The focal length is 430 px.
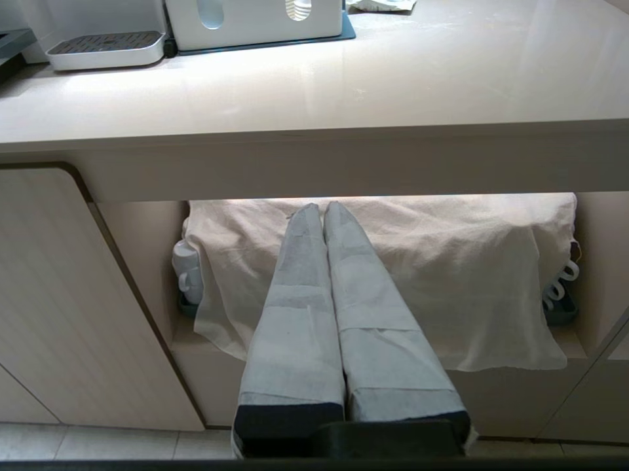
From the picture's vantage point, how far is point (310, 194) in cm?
54.9

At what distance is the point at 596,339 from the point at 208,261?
0.717 m

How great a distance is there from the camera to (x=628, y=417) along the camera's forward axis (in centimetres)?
95.1

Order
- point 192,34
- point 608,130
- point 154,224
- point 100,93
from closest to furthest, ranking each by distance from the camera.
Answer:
point 608,130, point 100,93, point 192,34, point 154,224

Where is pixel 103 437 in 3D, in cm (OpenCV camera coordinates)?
(-57.2, 55.1, 110.0)

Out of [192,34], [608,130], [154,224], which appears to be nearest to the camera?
[608,130]

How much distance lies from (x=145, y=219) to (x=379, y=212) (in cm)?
42.6

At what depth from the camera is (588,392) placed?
88.8 centimetres

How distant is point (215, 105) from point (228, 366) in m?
0.555

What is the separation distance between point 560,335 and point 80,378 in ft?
3.282

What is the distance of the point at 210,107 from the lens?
54.0 centimetres

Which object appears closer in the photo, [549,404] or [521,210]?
[521,210]

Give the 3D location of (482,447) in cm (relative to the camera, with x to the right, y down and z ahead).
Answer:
(41.1, 52.2, 106.0)

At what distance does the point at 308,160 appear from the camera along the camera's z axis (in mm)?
512

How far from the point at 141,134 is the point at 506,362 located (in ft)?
2.416

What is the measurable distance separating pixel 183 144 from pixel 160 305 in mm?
399

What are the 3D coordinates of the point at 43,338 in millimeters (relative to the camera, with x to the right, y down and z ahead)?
(-538, 205, 799)

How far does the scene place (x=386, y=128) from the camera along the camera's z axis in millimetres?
479

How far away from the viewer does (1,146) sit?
1.654ft

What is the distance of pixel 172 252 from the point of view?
2.731ft

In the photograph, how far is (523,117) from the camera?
0.479 m

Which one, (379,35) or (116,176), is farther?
(379,35)

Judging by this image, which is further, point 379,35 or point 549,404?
point 549,404
